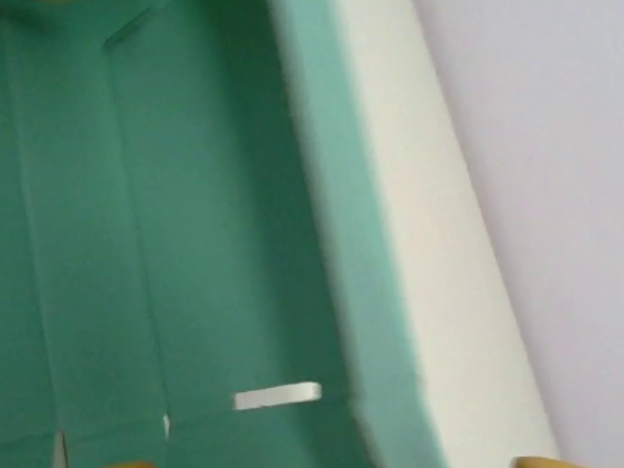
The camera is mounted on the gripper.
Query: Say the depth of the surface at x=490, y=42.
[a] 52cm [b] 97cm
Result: a
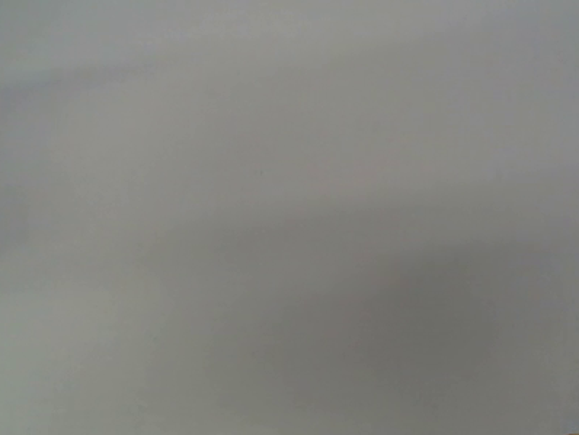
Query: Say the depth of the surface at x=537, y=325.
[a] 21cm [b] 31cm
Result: a
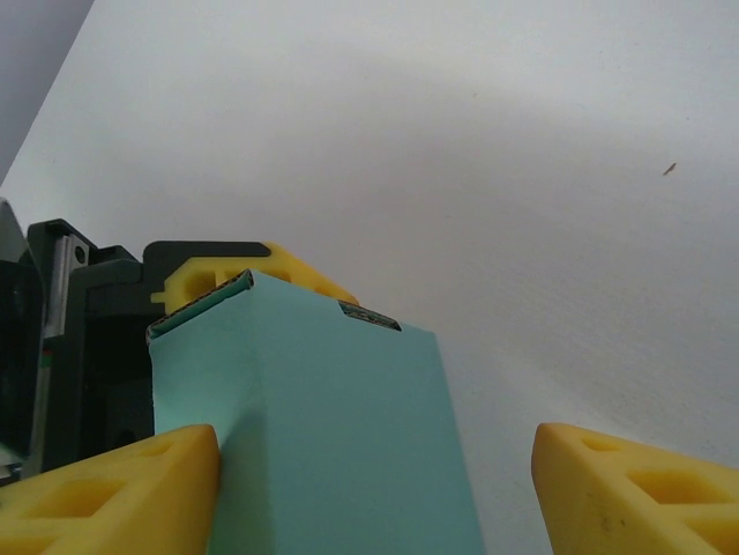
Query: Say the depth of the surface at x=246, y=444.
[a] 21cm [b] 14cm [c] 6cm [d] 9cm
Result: d
